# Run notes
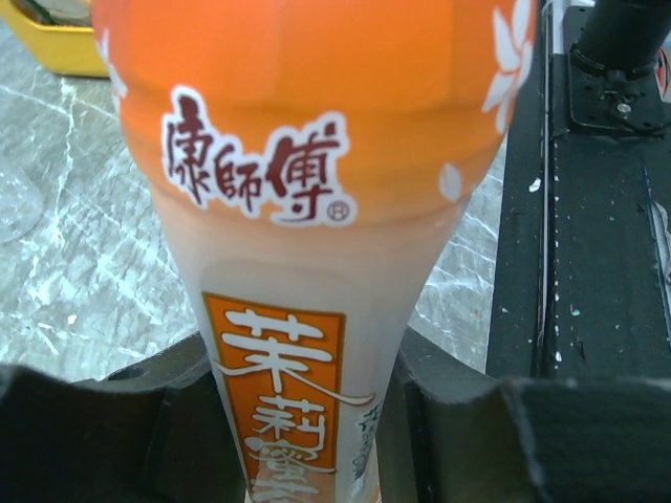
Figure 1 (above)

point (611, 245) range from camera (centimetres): 27
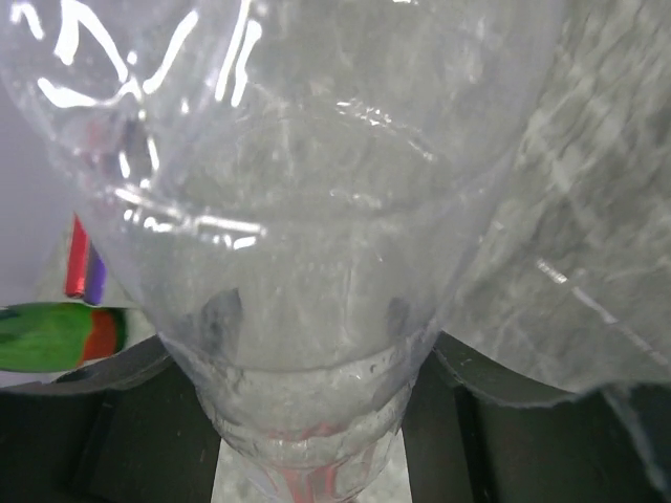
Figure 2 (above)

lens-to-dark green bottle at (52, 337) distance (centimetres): 38
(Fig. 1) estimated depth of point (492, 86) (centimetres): 4
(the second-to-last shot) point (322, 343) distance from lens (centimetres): 7
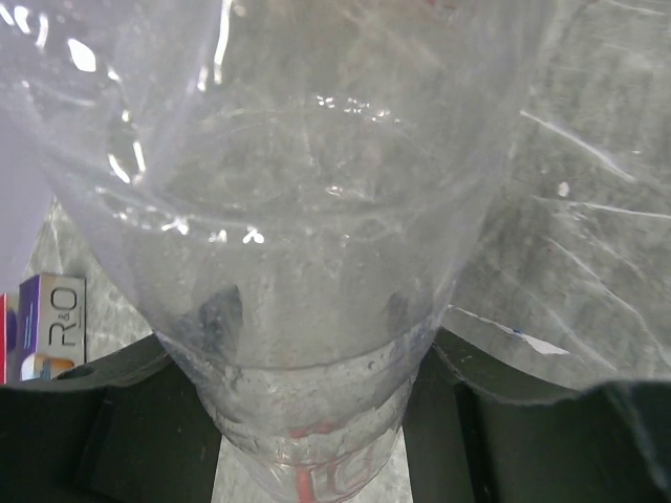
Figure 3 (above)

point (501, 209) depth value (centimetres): 24
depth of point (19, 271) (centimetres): 54
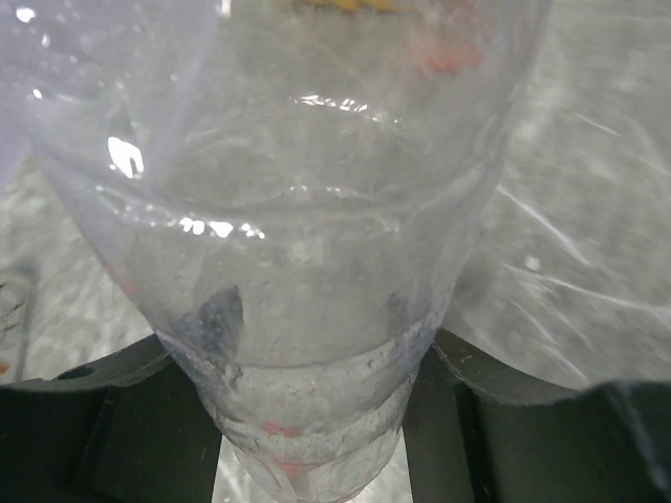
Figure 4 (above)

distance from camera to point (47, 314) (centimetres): 40
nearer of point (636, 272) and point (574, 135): point (636, 272)
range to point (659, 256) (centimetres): 24
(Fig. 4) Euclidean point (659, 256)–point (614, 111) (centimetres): 11
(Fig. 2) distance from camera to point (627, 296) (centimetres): 18
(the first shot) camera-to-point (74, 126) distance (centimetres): 38
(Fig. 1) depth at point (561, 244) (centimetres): 27
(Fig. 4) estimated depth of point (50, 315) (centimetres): 40
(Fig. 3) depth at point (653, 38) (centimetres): 22
